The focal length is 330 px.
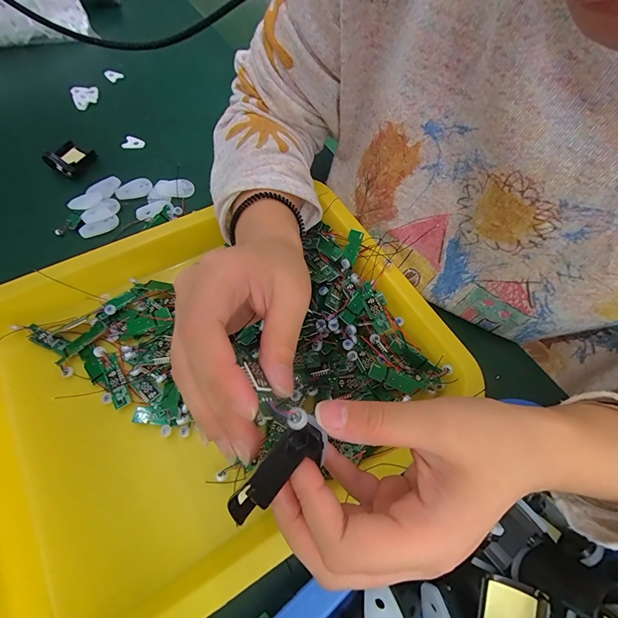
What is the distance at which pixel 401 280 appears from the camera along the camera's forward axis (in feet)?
0.906

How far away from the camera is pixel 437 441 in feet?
0.427

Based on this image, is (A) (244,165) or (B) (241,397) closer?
(B) (241,397)

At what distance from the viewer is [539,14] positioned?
14.7cm

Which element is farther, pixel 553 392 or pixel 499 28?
pixel 553 392

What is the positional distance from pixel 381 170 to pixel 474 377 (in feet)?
0.551

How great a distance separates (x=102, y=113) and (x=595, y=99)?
481 millimetres

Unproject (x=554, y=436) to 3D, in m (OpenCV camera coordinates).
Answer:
(0.111, 0.058, 0.150)

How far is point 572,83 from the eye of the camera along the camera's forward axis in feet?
0.508

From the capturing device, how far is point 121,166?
1.171 feet

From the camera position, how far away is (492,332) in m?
0.280

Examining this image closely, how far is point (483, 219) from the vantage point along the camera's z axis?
219 mm

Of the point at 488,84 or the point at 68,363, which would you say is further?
the point at 68,363

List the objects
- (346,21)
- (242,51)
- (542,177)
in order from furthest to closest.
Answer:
(242,51) > (346,21) > (542,177)

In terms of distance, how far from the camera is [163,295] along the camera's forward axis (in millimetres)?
279

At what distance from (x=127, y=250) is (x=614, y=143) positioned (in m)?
0.323

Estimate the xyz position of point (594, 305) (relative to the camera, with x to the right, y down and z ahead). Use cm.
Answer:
(18.3, -0.2, 21.2)

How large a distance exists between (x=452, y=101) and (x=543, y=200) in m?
0.079

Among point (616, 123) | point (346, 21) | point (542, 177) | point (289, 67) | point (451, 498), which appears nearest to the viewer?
point (451, 498)

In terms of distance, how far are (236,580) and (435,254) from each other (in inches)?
10.13

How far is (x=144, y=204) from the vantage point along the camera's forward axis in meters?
0.335

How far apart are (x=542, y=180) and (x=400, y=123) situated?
3.67 inches

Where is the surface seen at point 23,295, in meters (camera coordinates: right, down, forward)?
(-0.220, -0.010, 0.255)
